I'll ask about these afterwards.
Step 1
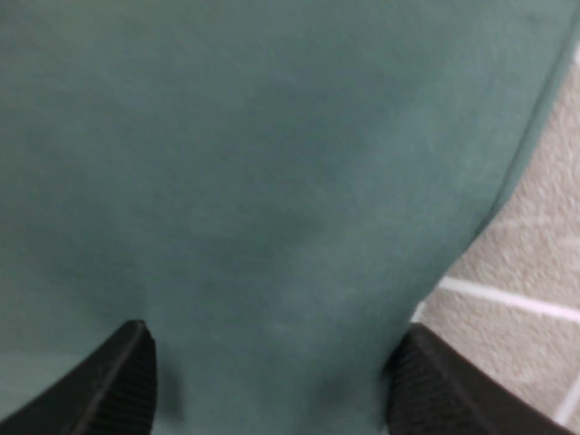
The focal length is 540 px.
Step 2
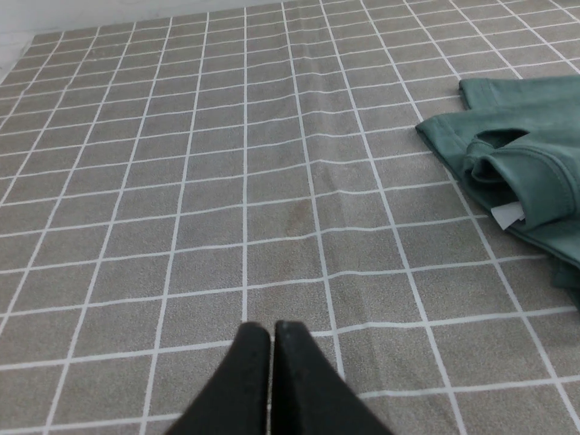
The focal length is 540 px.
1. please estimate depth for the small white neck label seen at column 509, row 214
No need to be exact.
Approx. 0.32 m
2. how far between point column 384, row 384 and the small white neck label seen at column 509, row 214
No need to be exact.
Approx. 0.13 m
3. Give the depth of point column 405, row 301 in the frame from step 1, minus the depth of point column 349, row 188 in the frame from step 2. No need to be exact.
-0.27 m
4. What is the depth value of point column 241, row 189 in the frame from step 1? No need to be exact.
Approx. 0.11 m
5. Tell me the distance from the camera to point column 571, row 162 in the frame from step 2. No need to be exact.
Approx. 0.30 m
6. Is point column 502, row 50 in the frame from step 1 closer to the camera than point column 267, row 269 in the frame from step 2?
Yes
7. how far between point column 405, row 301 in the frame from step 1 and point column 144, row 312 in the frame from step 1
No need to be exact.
Approx. 0.06 m
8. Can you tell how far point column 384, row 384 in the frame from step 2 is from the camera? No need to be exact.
Approx. 0.26 m
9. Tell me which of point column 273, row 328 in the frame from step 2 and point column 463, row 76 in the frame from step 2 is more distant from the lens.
Point column 463, row 76 in the frame from step 2
